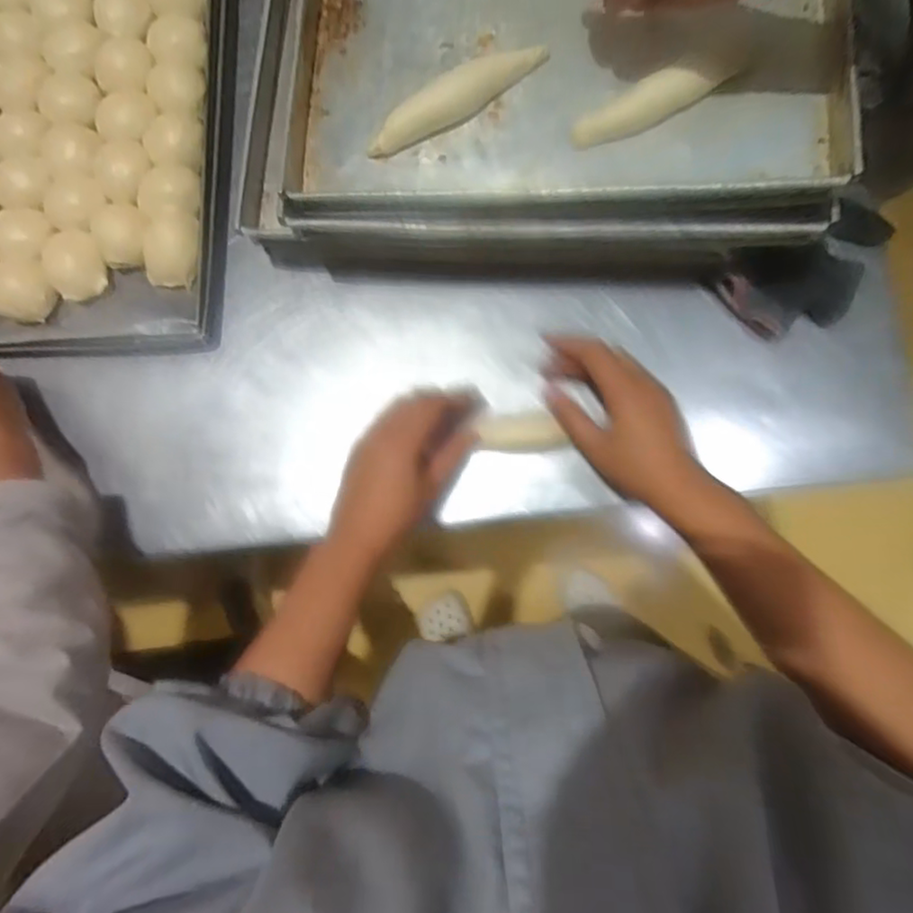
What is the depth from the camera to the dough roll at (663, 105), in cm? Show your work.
Opposite edges: (574, 146), (728, 60)
Physical span across the line of sight ≈ 12.1 cm
Span in the image = √((728 − 574)² + (146 − 60)²) = 176 px
Focal length ≈ 640 px
Distance from the camera = focal length × physical span / span in the image = 640 × 12.1 / 176 = 44.0 cm
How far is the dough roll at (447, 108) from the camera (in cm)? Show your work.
Opposite edges: (368, 156), (544, 46)
Physical span across the line of sight ≈ 15.0 cm
Span in the image = √((544 − 368)² + (156 − 46)²) = 208 px
Distance from the camera = focal length × physical span / span in the image = 640 × 15.0 / 208 = 46.2 cm
